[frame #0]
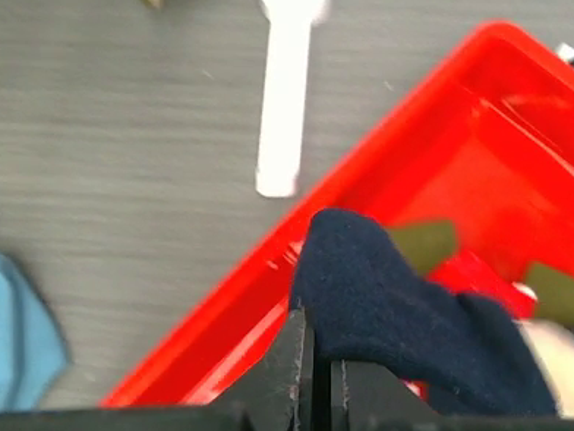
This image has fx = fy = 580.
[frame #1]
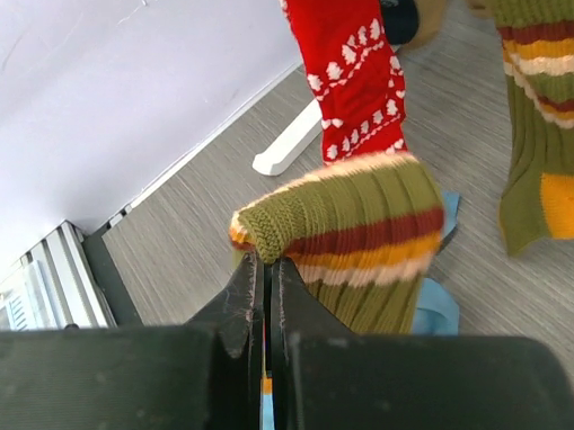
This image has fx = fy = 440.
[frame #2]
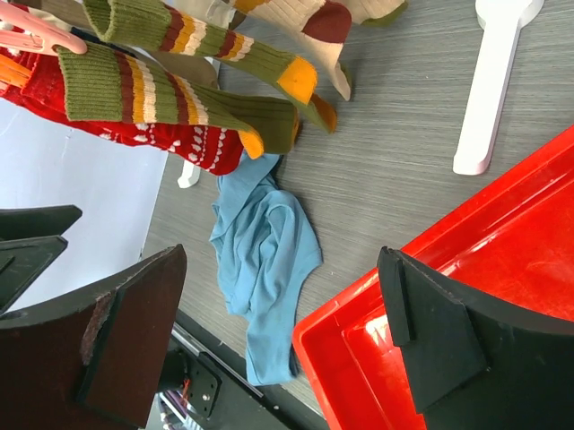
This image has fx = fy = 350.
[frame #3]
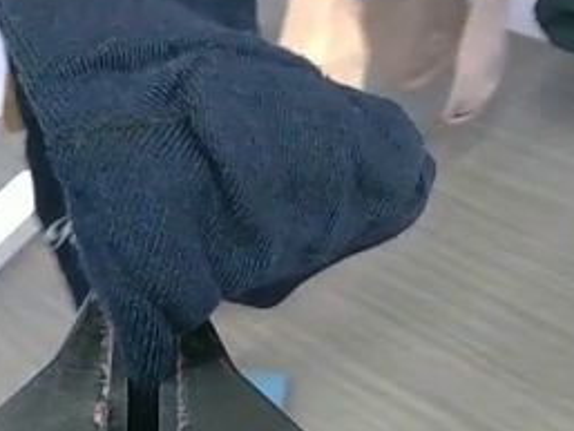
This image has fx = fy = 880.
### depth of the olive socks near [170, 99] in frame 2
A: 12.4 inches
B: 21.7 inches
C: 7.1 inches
A

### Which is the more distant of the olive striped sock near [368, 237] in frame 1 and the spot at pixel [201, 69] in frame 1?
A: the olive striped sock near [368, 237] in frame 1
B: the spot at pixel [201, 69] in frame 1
B

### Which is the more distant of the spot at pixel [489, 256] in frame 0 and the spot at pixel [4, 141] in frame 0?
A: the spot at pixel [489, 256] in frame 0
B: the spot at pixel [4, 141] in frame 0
B

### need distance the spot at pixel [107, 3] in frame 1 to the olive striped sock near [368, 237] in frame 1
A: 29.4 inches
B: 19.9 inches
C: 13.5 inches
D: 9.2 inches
B

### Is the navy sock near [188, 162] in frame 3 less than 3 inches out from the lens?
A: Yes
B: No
B

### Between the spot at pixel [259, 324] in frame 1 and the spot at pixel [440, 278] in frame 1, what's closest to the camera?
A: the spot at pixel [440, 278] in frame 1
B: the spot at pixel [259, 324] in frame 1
B

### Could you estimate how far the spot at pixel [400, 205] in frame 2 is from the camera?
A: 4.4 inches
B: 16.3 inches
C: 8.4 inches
B

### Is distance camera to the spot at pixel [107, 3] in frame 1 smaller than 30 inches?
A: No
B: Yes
B

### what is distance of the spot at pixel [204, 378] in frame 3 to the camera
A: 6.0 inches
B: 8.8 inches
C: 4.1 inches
C

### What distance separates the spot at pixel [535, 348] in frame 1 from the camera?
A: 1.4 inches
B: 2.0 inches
A

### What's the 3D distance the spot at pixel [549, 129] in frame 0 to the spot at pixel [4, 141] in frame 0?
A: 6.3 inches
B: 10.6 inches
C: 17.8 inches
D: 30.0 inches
C

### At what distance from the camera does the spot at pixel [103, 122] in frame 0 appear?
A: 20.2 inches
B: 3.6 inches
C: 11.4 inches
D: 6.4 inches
A

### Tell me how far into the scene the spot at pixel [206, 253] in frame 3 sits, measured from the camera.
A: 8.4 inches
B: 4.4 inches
B

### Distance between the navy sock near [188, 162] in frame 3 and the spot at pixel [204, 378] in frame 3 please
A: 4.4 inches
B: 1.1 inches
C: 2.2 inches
B

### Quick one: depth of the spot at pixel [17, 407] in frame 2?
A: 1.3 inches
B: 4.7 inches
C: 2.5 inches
C

